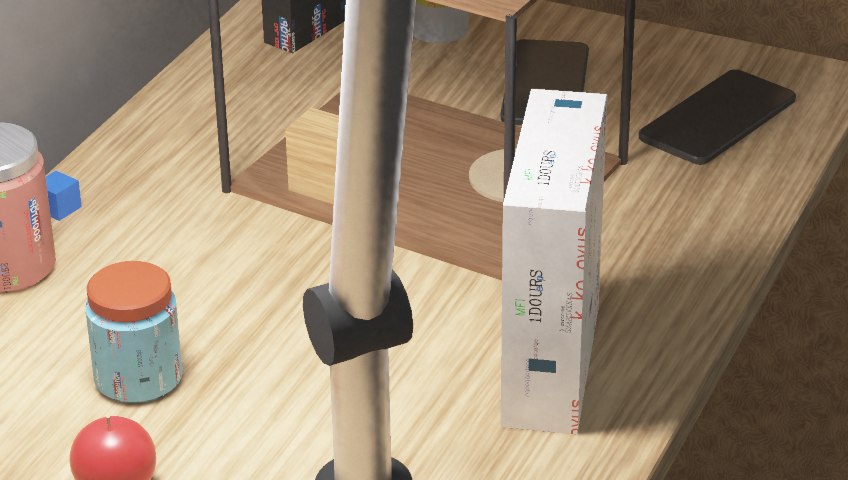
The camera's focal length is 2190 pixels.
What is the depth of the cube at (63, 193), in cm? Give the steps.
Actual size ≈ 3.8 cm
Edges: (61, 173), (66, 216)
Apparent size = √((66 - 61)² + (216 - 173)²) = 43 px
Depth = focal length × actual size / apparent size = 2190 × 3.8 / 43 = 193.5 cm
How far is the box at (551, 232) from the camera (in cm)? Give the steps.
Actual size ≈ 26.0 cm
Edges: (543, 430), (557, 91)
Apparent size = √((557 - 543)² + (430 - 91)²) = 339 px
Depth = focal length × actual size / apparent size = 2190 × 26.0 / 339 = 168.0 cm
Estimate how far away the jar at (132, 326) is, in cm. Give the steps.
Actual size ≈ 11.0 cm
Edges: (125, 261), (142, 402)
Apparent size = √((142 - 125)² + (402 - 261)²) = 142 px
Depth = focal length × actual size / apparent size = 2190 × 11.0 / 142 = 169.6 cm
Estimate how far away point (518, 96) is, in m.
2.072
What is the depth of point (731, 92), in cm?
207.4
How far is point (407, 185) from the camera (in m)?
1.950
